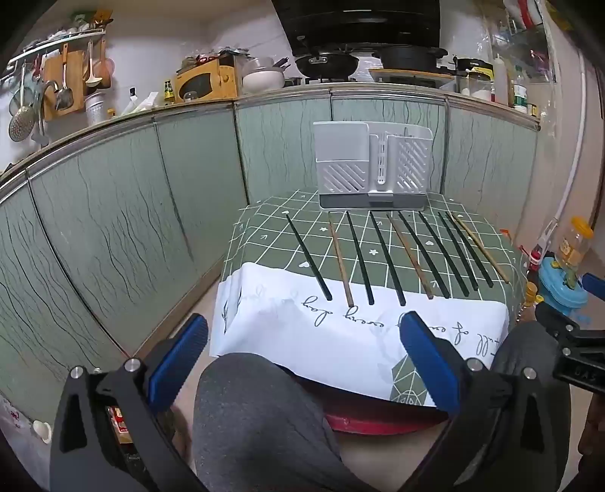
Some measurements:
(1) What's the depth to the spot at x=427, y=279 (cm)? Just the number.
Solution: 29.3
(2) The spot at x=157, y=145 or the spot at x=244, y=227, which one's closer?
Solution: spot at x=244, y=227
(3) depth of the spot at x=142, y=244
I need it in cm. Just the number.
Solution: 60.8
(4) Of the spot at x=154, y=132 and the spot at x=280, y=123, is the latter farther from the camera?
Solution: Yes
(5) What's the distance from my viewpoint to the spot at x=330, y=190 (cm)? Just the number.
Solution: 45.6
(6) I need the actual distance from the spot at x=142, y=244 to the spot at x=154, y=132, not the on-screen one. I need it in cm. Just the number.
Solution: 36.2
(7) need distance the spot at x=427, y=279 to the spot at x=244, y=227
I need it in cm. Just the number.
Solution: 35.1
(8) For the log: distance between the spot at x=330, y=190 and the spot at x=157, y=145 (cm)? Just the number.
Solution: 58.4
